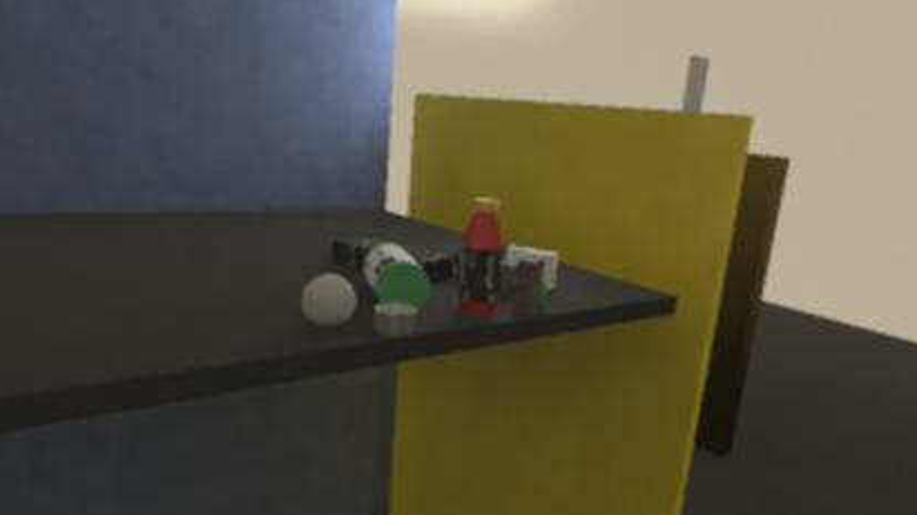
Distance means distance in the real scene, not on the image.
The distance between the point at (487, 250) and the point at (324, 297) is 8.5 inches.
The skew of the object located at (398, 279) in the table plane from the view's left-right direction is 75 deg.
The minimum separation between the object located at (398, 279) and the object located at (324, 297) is 1.8 inches.
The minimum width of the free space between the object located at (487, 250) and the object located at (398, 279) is 1.8 inches.
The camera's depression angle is 11 deg.
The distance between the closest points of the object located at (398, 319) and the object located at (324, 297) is 0.8 inches.
